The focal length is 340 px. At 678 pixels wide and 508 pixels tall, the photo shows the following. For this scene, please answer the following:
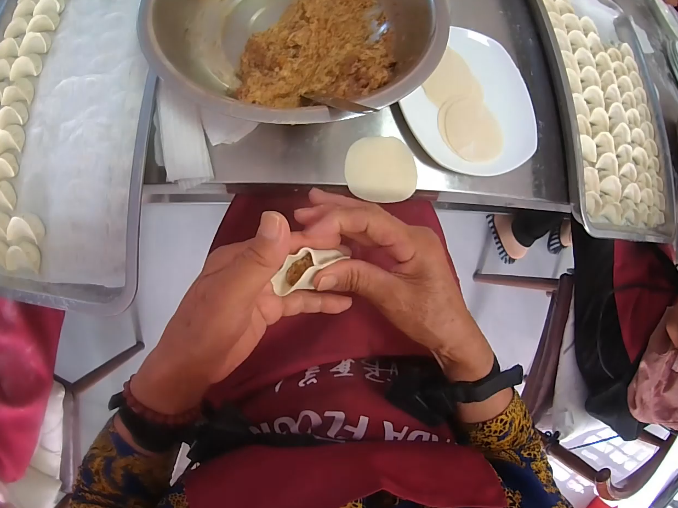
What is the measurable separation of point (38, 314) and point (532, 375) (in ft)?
3.182

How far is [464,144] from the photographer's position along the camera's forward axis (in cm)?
32.4

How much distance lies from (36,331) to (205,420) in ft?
1.286

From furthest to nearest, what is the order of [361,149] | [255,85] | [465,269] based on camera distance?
[465,269] > [361,149] > [255,85]

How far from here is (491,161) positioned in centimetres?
32.9

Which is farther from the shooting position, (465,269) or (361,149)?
(465,269)

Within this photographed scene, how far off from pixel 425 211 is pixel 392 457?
33.3cm

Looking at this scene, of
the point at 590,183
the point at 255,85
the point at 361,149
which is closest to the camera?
the point at 255,85

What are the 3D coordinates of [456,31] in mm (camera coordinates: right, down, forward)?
(152, -264, 325)

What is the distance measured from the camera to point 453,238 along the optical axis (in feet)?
3.212

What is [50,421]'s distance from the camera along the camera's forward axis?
391mm

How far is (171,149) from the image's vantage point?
267mm

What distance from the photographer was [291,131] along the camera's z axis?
0.432 m

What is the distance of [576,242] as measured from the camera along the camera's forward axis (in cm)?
59.5

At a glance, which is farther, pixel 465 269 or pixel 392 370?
pixel 465 269

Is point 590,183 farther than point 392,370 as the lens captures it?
Yes

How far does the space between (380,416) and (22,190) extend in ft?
1.534

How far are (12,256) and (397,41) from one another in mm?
486

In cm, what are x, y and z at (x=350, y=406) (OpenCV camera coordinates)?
(1.3, 13.3, 27.2)

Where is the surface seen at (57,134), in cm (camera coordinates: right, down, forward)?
(-32.0, -13.8, 26.8)

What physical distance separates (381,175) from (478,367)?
7.81 inches

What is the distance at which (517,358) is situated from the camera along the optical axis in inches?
43.84

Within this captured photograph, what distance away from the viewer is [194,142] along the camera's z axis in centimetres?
27.7
